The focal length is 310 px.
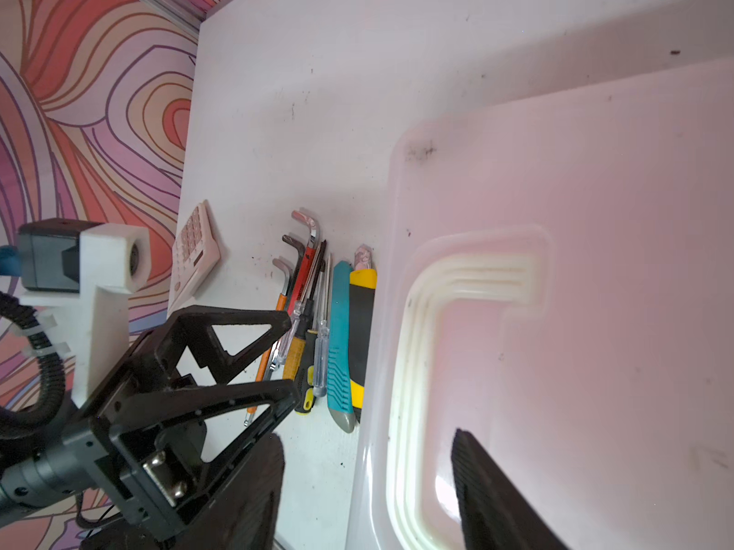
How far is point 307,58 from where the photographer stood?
392mm

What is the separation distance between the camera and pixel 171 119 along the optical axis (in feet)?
2.015

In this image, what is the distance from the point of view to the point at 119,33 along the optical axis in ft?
1.747

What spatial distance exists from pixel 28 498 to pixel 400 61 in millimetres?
407

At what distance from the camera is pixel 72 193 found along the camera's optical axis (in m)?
0.510

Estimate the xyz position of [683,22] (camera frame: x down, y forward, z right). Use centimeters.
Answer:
(-14.2, 18.8, 19.0)

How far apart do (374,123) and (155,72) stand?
53.1 centimetres

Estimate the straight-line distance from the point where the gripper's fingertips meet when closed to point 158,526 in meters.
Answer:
0.129

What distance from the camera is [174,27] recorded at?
23.54 inches

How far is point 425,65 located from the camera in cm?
29.1

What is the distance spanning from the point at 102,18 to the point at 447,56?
613 millimetres

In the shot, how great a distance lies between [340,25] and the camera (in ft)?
1.186

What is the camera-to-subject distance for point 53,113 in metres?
0.483

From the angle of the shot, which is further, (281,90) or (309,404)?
(281,90)

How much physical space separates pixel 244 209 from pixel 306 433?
0.302 meters

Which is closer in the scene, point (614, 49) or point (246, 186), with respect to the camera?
point (614, 49)

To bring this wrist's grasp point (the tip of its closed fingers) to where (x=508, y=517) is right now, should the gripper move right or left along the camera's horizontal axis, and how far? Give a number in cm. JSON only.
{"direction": "right", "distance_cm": 3.1}

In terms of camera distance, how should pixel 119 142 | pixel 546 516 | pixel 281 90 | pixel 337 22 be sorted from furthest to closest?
pixel 119 142, pixel 281 90, pixel 337 22, pixel 546 516

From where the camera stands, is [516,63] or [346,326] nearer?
[516,63]

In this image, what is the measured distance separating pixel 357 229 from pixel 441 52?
0.563 ft

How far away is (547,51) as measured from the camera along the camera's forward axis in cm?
23.1

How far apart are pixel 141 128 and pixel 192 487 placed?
65.0 centimetres

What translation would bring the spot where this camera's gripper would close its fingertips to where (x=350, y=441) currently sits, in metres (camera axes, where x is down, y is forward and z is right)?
(0.110, 0.222, -0.015)

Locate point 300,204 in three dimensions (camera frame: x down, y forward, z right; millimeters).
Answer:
(-82, 383, -84)

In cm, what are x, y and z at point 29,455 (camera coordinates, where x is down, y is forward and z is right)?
(9.0, 16.1, -18.0)

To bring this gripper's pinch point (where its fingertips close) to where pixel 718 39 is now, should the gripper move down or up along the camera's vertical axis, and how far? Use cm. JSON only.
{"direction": "up", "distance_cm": 17.5}

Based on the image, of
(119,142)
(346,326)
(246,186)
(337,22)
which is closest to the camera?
(346,326)
